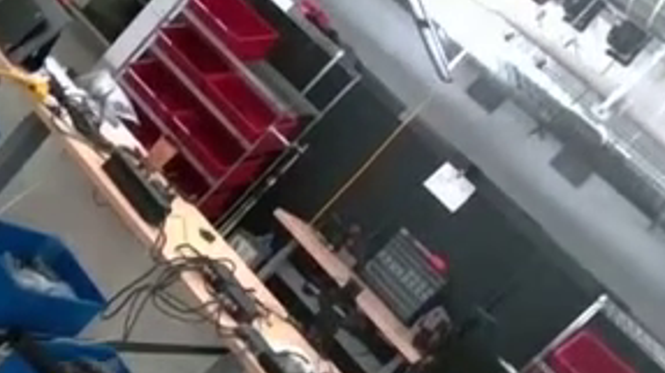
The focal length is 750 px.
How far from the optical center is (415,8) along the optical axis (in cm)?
502.6

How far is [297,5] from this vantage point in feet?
17.723

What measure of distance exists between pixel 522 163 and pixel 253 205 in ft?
5.779

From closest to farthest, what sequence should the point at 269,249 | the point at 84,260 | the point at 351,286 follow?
the point at 84,260
the point at 351,286
the point at 269,249

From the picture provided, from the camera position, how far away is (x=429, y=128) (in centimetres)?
505.3

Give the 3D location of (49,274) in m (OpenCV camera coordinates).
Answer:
(-1.194, 0.366, 3.044)

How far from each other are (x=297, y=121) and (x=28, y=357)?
3150 mm

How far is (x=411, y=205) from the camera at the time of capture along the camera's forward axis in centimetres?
494.4

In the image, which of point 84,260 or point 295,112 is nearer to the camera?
point 84,260

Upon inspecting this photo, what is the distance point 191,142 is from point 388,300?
5.691ft

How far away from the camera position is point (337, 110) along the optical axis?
520.0 centimetres

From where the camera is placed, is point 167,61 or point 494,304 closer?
point 494,304

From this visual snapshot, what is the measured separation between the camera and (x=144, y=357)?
3258 millimetres

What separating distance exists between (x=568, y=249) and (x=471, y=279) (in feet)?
1.989

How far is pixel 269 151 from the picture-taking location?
204.33 inches

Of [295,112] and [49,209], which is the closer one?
[49,209]

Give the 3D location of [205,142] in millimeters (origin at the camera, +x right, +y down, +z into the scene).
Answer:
(-889, -298, 5199)

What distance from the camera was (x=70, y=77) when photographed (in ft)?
8.990

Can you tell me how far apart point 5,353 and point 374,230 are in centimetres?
286.9

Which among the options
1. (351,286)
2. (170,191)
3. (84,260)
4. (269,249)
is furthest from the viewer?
(269,249)

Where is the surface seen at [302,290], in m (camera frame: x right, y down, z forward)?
(-0.201, 0.673, 4.797)

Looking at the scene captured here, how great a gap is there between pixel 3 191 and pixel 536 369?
125.41 inches

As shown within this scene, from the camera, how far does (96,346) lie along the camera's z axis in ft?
8.827
